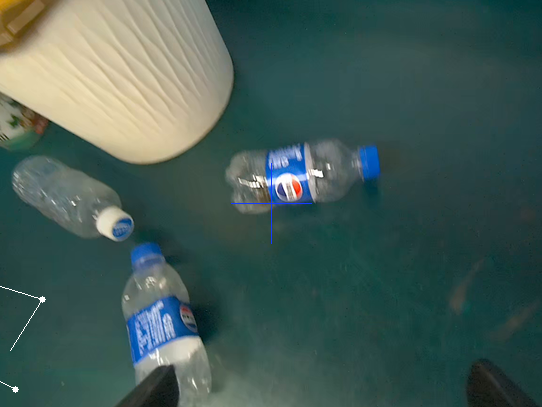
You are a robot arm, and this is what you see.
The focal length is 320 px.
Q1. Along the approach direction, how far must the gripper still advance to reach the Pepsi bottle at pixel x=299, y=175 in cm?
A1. 23.4 centimetres

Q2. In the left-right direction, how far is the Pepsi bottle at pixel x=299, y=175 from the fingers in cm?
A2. 1.6 centimetres left

